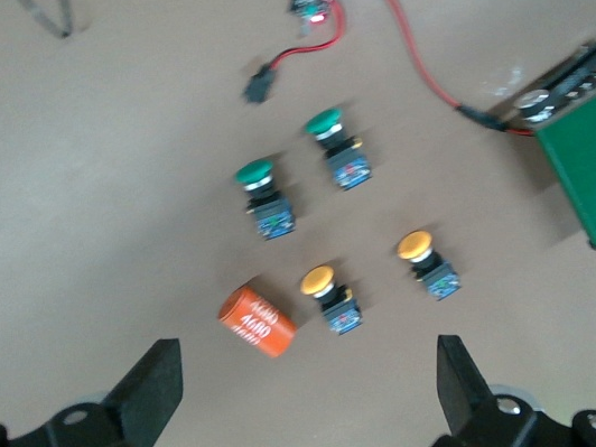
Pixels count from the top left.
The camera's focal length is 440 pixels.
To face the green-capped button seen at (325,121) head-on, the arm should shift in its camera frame up.
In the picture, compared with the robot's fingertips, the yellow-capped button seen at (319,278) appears higher.
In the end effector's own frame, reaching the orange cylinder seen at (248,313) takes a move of 0.091m to the left, 0.108m down and 0.304m forward.
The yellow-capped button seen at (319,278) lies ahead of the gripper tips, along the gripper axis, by 0.314m.
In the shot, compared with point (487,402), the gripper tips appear higher.
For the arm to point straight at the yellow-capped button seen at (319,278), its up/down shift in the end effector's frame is 0.072m down.
